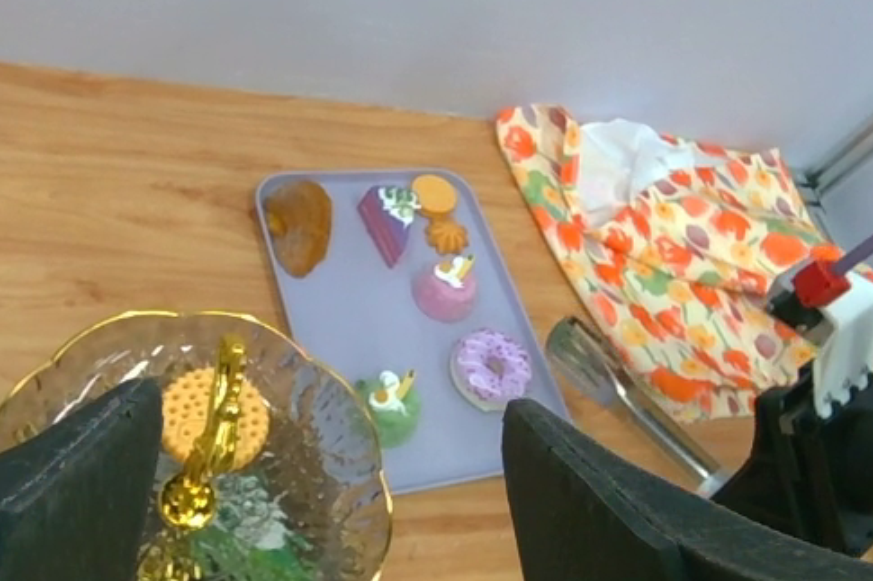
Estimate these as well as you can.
Operator: If you reflected this image in a mirror held along its bottom edge, would the reflection show the pink cake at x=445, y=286 to the right or left of the gold handle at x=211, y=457?
A) left B) right
Robot: B
Operator: From the camera's view, the space between the round orange biscuit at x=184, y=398 and the purple donut lies on which side of the purple donut, right or left?
A) left B) right
Robot: A
Operator: In a selfie-style mirrored version of this photo, is the round orange biscuit on the right side?
A) yes B) no
Robot: A
Operator: A caption banner slides in from one edge of the photo. From which edge, bottom or top, must it come to cover the purple donut before the gold handle?
A) top B) bottom
Robot: A
Operator: After a vertical flip of this frame, where would the gold handle appear: left or right?
A) left B) right
Robot: A
